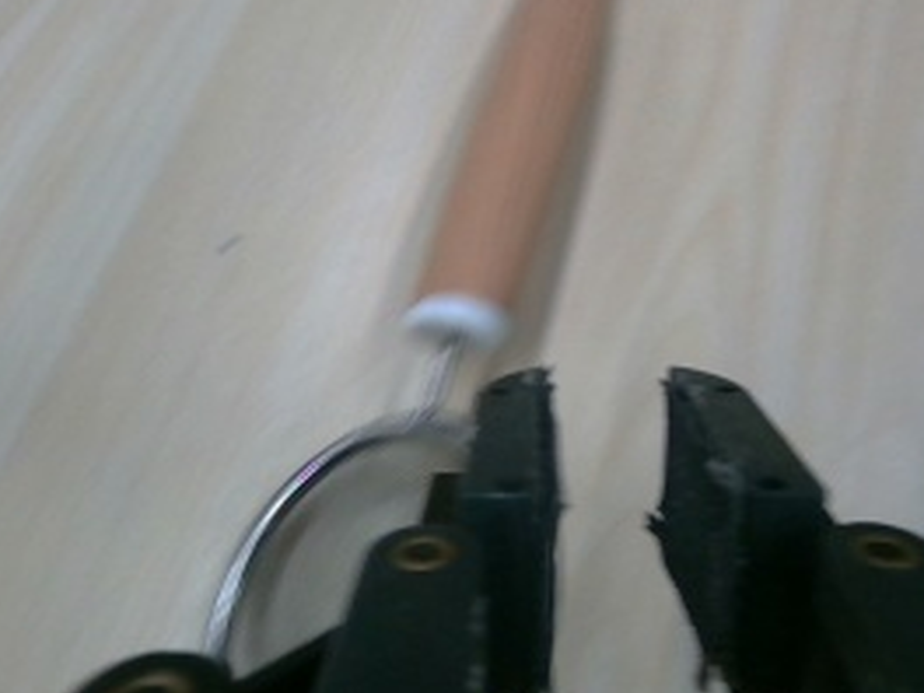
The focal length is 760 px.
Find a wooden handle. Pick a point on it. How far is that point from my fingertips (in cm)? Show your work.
Where the fingertips would meet: at (611, 429), depth ≈ 11.4 cm
Wooden handle: at (547, 54), depth ≈ 23.1 cm
Ahead = object depth - fingertip depth = 23.1 - 11.4 = 11.7 cm
Right of the fingertips ≈ -0.9 cm
Down from the fingertips ≈ -10.6 cm
Distance = √(ahead² + right² + down²) = √(11.7² + (-0.9)² + (-10.6)²) = 15.8 cm
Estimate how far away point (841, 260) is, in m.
0.247
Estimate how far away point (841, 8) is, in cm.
27.7
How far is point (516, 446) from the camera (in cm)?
8.8
